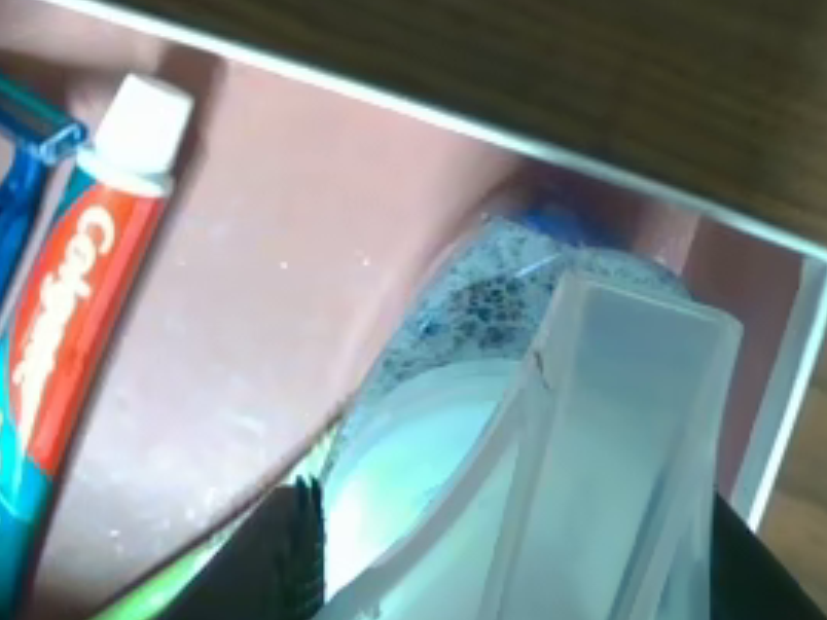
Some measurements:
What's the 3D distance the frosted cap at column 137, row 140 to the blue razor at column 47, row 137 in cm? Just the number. 2
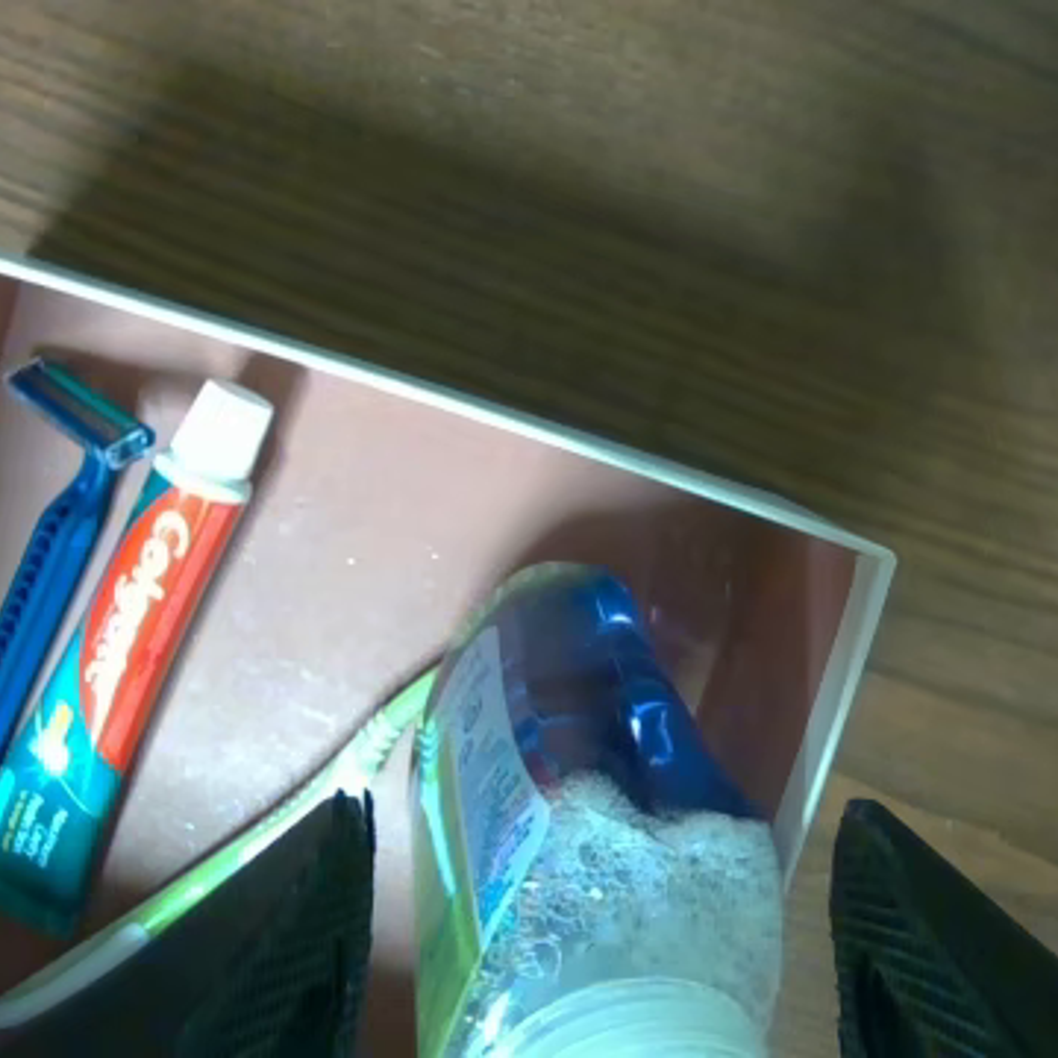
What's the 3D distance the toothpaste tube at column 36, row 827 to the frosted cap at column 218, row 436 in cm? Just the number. 11
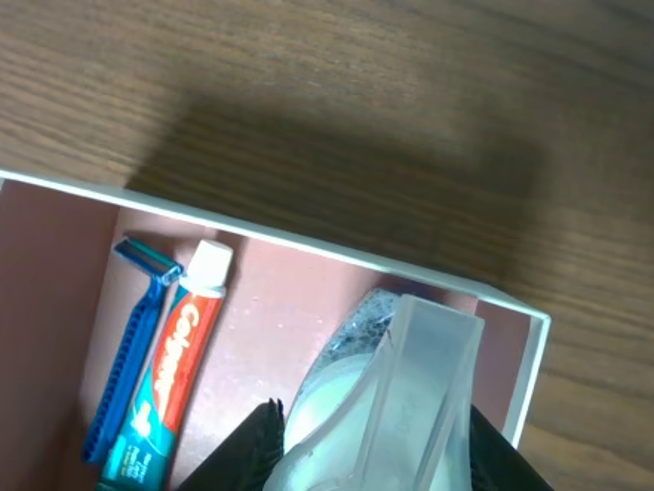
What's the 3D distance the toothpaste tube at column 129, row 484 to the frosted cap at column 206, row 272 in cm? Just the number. 12
